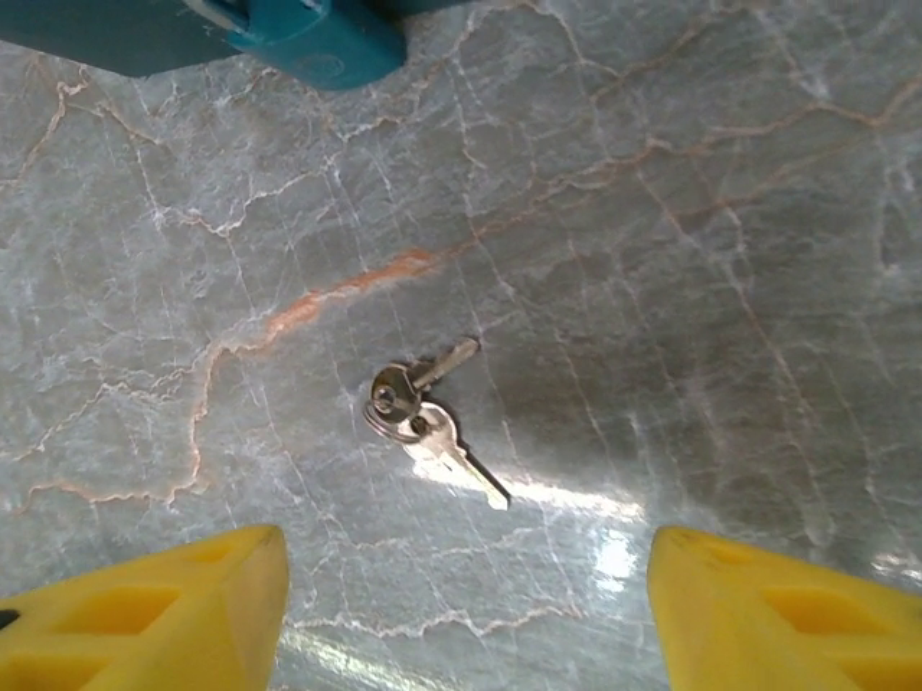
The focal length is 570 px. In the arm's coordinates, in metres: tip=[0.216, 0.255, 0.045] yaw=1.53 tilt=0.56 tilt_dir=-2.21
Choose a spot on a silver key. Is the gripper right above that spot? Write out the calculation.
Silver key: at (437, 445)
Spot straight below the gripper: (535, 485)
Error right in the image ≈ -0.023 m
Error up in the image ≈ 0.005 m
Image right, in the arm's axes = (cos(yaw), sin(yaw)) = (cos(1.53), sin(1.53)) = (0.041, 0.999)
Image up, in the arm's axes = (-sin(yaw), cos(yaw)) = (-0.999, 0.041)
Move = error right * image right + error up * image up = -0.023 * (0.041, 0.999) + 0.005 * (-0.999, 0.041) = (-0.006, -0.023) m
Target = tip + move = (0.216, 0.255) + (-0.006, -0.023) = (0.210, 0.232) m
Length of the move = sqrt((-0.006)^2 + (-0.023)^2) = 0.024 m
Lined up (within 0.02 m)? 0.024 >= 0.02, so no
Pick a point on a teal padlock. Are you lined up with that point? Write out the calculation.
Teal padlock: at (332, 43)
Spot straight below the gripper: (535, 485)
Error right in the image ≈ -0.034 m
Error up in the image ≈ 0.088 m
Image right, in the arm's axes = (cos(yaw), sin(yaw)) = (cos(1.53), sin(1.53)) = (0.041, 0.999)
Image up, in the arm's axes = (-sin(yaw), cos(yaw)) = (-0.999, 0.041)
Move = error right * image right + error up * image up = -0.034 * (0.041, 0.999) + 0.088 * (-0.999, 0.041) = (-0.089, -0.030) m
Target = tip + move = (0.216, 0.255) + (-0.089, -0.030) = (0.127, 0.225) m
Length of the move = sqrt((-0.089)^2 + (-0.030)^2) = 0.094 m
Lined up (within 0.02 m)? 0.094 >= 0.02, so no
